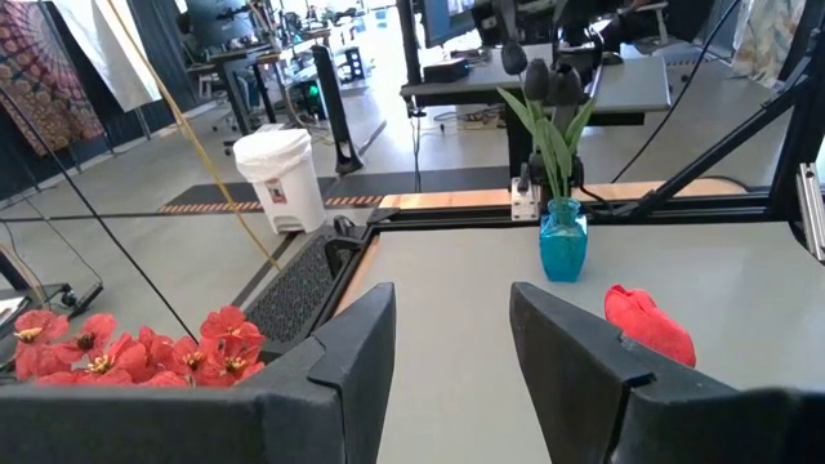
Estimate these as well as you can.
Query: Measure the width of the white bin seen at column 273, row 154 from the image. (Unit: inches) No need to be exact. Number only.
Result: 14
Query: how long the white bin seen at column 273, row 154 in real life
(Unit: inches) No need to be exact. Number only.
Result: 25
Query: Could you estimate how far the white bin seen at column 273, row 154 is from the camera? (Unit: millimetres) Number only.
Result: 2326
